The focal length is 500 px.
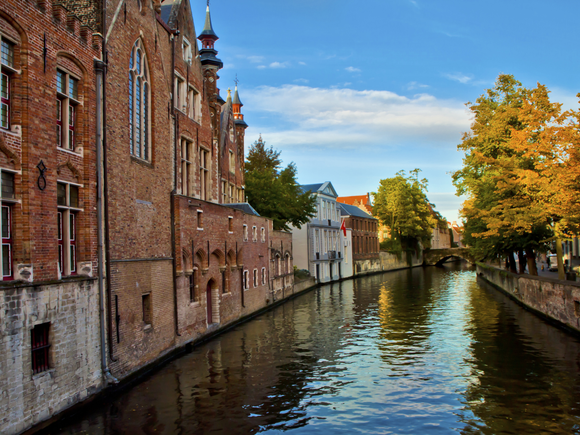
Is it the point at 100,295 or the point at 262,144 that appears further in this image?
the point at 262,144

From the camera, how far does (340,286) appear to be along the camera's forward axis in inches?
2037

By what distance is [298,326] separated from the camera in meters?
25.5

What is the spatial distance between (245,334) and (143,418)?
11629 mm

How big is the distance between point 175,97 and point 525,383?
17.2 metres

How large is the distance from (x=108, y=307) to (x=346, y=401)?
22.8ft

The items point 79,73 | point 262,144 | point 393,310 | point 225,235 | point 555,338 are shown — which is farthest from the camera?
point 262,144

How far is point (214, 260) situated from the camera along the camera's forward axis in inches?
935

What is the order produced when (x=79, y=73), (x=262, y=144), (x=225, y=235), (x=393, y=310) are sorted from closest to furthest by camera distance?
(x=79, y=73), (x=225, y=235), (x=393, y=310), (x=262, y=144)

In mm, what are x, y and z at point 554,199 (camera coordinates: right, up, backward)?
(10588, 724, -19934)

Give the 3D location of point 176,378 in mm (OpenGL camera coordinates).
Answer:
(-3472, -4934, -15544)

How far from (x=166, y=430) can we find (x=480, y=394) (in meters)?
8.20

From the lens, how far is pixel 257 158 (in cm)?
5829

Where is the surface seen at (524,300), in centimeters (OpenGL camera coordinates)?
(1410, -497, -3003)

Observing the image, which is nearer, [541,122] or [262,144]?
[541,122]

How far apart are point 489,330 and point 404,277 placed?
39.3 m

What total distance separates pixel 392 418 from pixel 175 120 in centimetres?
1463

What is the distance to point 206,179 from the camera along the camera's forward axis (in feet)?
88.7

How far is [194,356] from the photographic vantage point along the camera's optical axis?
1873 centimetres

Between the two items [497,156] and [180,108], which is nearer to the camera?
[180,108]

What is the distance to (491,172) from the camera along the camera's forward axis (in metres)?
33.9

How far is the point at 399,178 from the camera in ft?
245

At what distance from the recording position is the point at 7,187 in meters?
10.8
